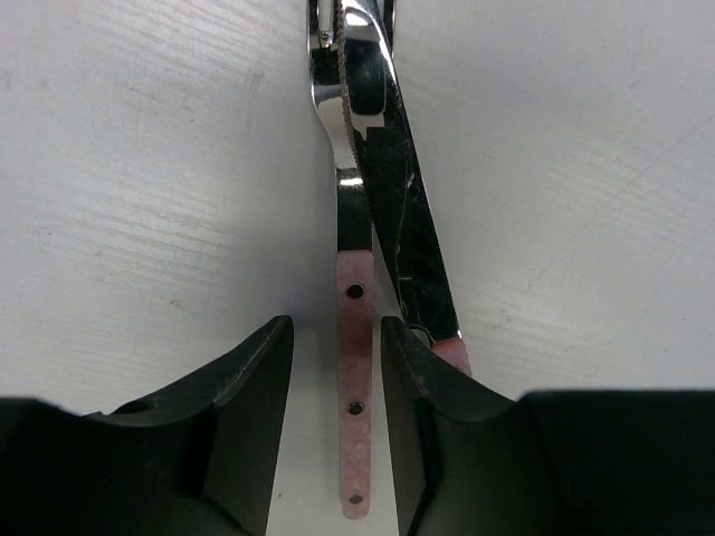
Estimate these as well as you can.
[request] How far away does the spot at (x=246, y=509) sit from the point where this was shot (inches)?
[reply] 3.5 inches
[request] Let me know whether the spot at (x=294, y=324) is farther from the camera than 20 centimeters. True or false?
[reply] False
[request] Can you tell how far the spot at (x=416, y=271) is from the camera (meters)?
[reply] 0.142 meters
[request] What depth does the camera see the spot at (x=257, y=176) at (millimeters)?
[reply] 129 millimeters
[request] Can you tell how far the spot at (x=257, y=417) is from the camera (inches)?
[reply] 3.8 inches
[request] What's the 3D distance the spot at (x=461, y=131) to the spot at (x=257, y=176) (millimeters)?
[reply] 63 millimeters
